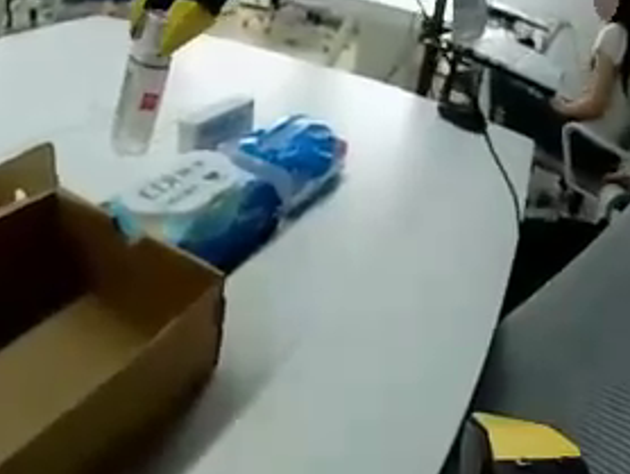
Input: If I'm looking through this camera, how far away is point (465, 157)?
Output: The depth is 27.9 inches.
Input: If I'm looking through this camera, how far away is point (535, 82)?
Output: The depth is 32.4 inches.
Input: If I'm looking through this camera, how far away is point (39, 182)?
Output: The depth is 13.1 inches.
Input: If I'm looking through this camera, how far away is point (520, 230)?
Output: The depth is 22.5 inches.
